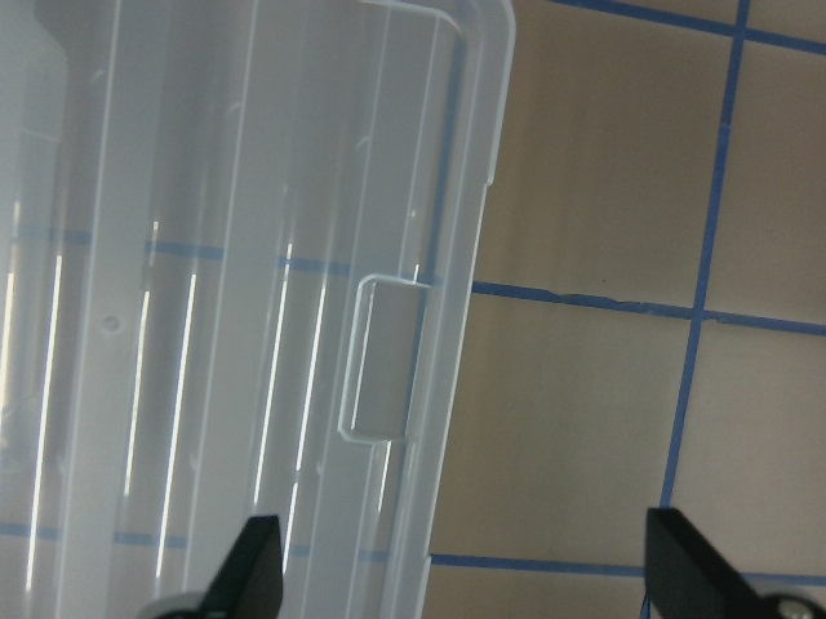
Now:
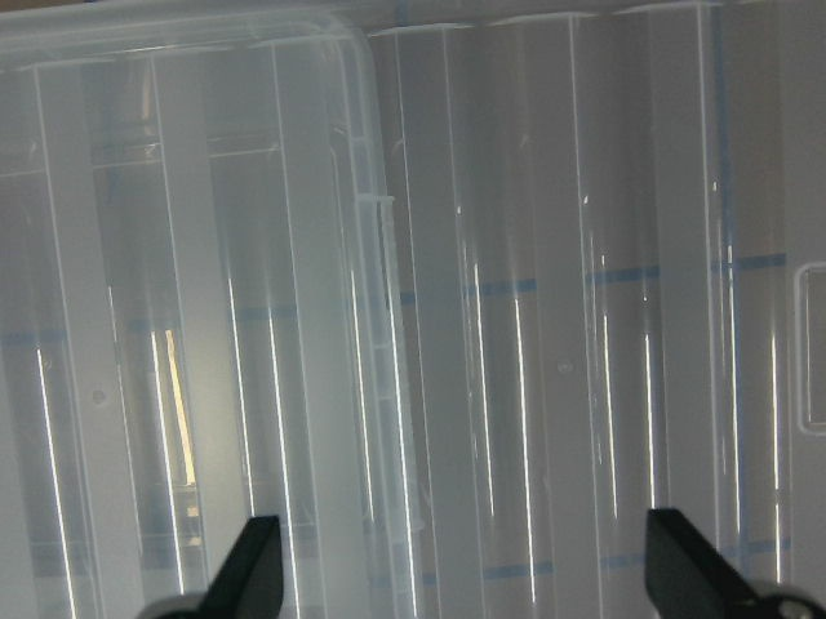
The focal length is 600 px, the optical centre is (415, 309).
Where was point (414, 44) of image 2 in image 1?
out of view
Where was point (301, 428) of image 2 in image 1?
out of view
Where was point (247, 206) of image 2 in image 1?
out of view
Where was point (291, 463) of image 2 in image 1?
out of view
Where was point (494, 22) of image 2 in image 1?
out of view
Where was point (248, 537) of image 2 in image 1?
on the gripper
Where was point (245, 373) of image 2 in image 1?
out of view
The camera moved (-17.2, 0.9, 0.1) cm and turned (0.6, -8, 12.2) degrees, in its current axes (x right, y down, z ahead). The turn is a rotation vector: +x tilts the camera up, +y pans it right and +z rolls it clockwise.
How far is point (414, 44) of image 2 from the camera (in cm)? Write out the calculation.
In image 1: out of view, so can't triangulate
Depth ≈ 46.6 cm
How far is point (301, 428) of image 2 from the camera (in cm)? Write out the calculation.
In image 1: out of view, so can't triangulate
Depth ≈ 48.6 cm
